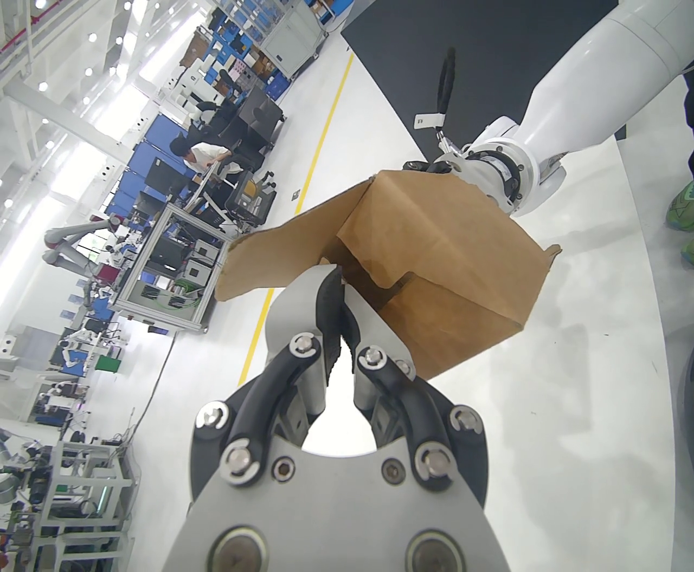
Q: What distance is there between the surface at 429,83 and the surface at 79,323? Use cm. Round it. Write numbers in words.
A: eight hundred eighty-three centimetres
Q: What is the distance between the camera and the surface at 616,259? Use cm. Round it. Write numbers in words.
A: thirty-one centimetres
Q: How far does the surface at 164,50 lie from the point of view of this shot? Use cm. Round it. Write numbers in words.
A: five hundred ninety-eight centimetres
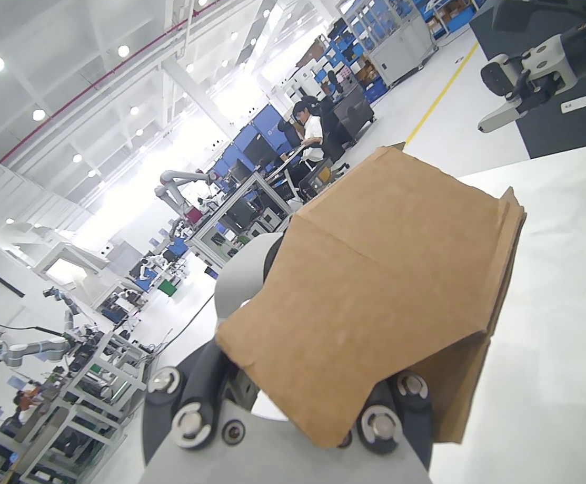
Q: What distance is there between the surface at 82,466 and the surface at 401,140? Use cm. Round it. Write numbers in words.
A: five hundred sixty-nine centimetres
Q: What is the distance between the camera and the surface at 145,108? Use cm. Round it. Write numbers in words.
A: seven hundred thirteen centimetres
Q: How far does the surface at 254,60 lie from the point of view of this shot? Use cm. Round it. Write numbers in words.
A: seven hundred seventy-one centimetres
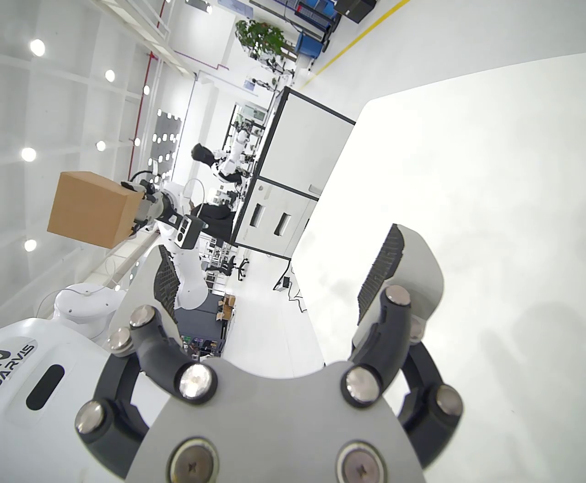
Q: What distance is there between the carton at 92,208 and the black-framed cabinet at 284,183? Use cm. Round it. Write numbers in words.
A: eighty-two centimetres
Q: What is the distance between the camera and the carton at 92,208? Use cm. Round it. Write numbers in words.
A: twenty-eight centimetres
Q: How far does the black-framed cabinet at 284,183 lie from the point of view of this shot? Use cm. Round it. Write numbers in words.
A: one hundred three centimetres
